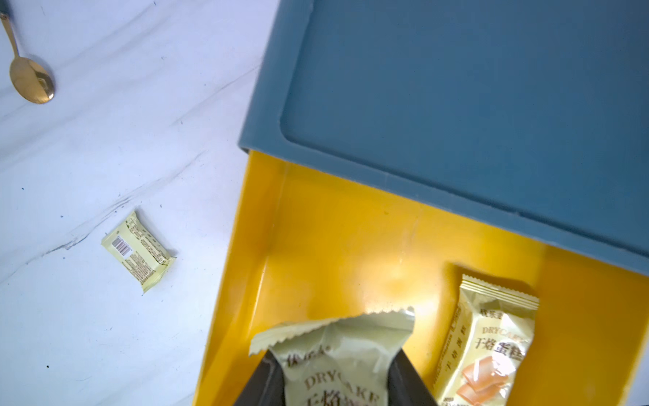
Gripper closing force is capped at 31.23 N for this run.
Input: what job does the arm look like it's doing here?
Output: It looks to be moving small wrapped packets into or out of an open container.
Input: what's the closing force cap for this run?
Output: The closing force cap is 31.23 N.
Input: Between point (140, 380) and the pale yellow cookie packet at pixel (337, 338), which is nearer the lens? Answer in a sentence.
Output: Of the two, the pale yellow cookie packet at pixel (337, 338) and point (140, 380), the one nearest the camera is the pale yellow cookie packet at pixel (337, 338).
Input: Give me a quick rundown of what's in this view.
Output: A yellow-orange container with a blue top or lid partly over it sits on a white marble-look surface. One pale wrapped packet lies inside it, and the gripper holds another over it. A third small packet and a gold-coloured spoon are on the surface to the left.
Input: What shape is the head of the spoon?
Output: The spoon's head is a rounded oval.
